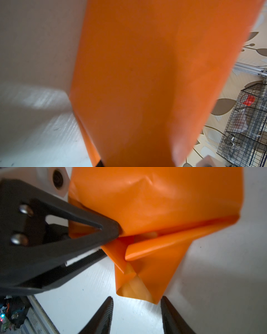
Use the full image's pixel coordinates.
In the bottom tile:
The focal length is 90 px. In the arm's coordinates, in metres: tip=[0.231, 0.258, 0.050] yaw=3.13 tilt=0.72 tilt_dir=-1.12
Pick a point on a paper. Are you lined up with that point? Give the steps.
Paper: at (158, 203)
Where the gripper would land, going straight down: (144, 293)
Offset right in the image: about 0.031 m
Offset up in the image: about 0.073 m
Image right, in the arm's axes = (cos(yaw), sin(yaw)) = (cos(3.13), sin(3.13)) = (-1.000, 0.012)
Image up, in the arm's axes = (-sin(yaw), cos(yaw)) = (-0.012, -1.000)
Move = offset right * image right + offset up * image up = 0.031 * (-1.000, 0.012) + 0.073 * (-0.012, -1.000) = (-0.032, -0.073) m
New position = tip + move = (0.231, 0.258) + (-0.032, -0.073) = (0.199, 0.185) m
Length of the move = sqrt((-0.032)^2 + (-0.073)^2) = 0.080 m
Lined up (within 0.02 m)? 0.080 >= 0.02, so no
